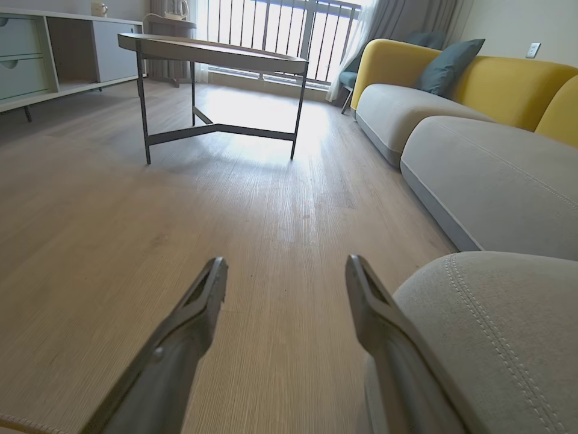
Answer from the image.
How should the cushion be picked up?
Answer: Pinch a corner or edge of the soft fabric and lift it gently.
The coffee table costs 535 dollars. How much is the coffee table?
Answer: 535 dollars
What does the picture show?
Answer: A low view across a living room's wood-look floor, with gripper fingers in front, a sofa on the right, a coffee table, a cabinet and a bright window.
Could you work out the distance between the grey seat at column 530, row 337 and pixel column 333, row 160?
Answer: I'd say 1.49 m.
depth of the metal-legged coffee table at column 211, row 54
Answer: Roughly 1.02 m from the viewpoint.
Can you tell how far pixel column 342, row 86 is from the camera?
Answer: Depth: 3.21 m.
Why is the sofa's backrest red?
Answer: It isn't red; it's yellow.
